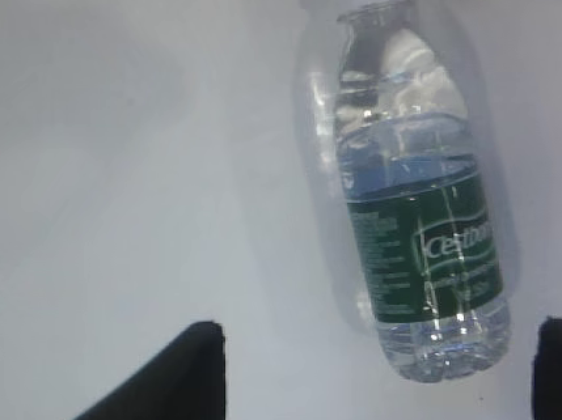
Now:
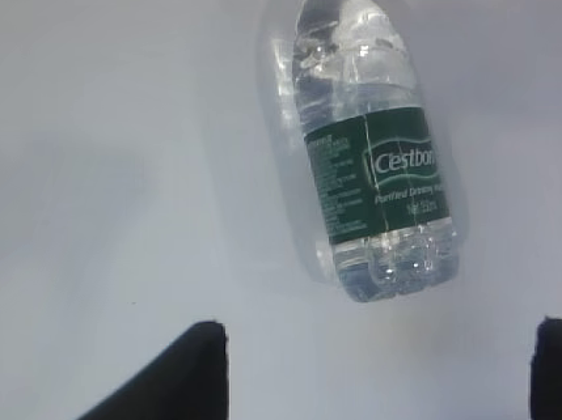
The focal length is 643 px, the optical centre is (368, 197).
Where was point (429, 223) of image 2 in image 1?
[481, 306]
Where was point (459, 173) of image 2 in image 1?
[514, 219]
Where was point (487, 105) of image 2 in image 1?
[551, 143]
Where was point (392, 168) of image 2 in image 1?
[444, 252]
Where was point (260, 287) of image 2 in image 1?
[300, 335]
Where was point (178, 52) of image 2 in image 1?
[208, 88]
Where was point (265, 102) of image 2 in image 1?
[303, 142]
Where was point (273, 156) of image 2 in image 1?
[312, 201]
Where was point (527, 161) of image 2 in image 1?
out of view
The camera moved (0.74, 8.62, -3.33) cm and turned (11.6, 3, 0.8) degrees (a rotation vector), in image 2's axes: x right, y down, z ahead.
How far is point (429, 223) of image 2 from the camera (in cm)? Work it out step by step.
Same point in image 1: (481, 306)
Lens distortion: small
Corrected for the turn = (481, 306) rotated by (-11.6, -3, -0.8) degrees = (454, 444)
Disparity in y = 444 − 223 = 221 px
Pixels from centre = 444 − 197 = 247 px
Depth = (focal length × move down − pixels from centre × move ahead) ÷ disparity = (643 × 8.62 − 247 × (-3.33)) ÷ 221 = (5542.66 − (-822.51)) ÷ 221 = 6365.17 ÷ 221 = 28.8 cm
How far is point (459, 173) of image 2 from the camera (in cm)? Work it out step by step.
Same point in image 1: (514, 219)
Lens distortion: small
Corrected for the turn = (514, 219) rotated by (-11.6, -3, -0.8) degrees = (484, 349)
Disparity in y = 349 − 173 = 176 px
Pixels from centre = 349 − 197 = 152 px
Depth = (focal length × move down − pixels from centre × move ahead) ÷ disparity = (643 × 8.62 − 152 × (-3.33)) ÷ 176 = (5542.66 − (-506.16)) ÷ 176 = 6048.82 ÷ 176 = 34.4 cm
